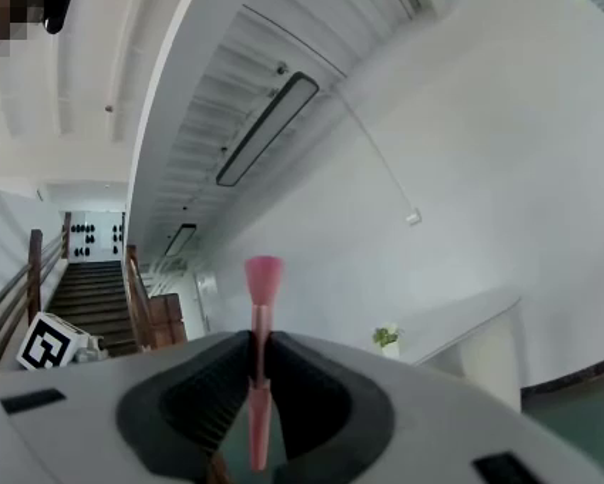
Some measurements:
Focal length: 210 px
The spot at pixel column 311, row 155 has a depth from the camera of 1.88 metres.
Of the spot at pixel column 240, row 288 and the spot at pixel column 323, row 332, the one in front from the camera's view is the spot at pixel column 323, row 332.
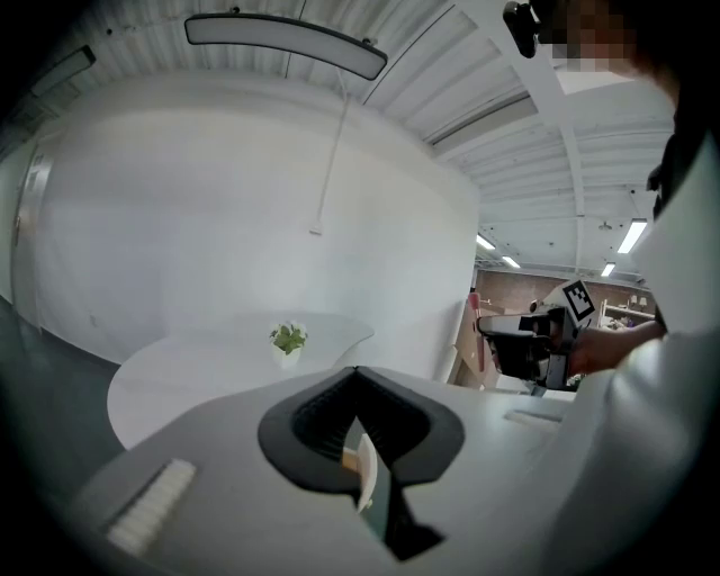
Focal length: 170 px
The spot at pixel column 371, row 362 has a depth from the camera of 1.44 metres.
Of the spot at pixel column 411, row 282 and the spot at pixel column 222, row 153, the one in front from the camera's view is the spot at pixel column 222, row 153.
